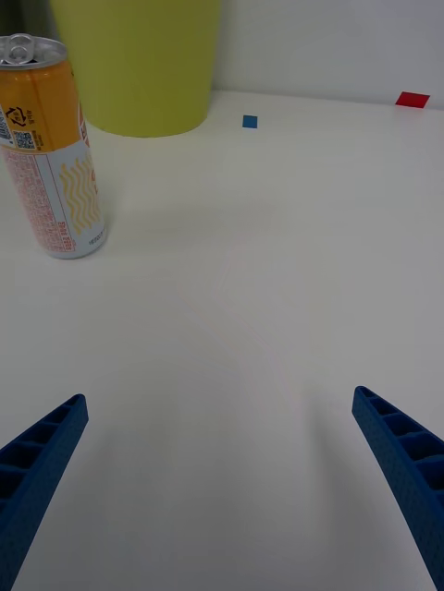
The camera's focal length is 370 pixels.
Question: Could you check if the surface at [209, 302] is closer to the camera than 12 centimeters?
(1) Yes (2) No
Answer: 2

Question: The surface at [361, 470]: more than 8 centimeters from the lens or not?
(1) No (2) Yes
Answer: 2

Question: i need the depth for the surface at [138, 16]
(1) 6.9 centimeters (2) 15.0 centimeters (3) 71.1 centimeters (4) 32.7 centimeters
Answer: 4

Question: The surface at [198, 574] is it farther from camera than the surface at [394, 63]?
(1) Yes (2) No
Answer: 2

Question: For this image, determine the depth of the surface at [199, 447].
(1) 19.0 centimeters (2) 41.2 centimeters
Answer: 1

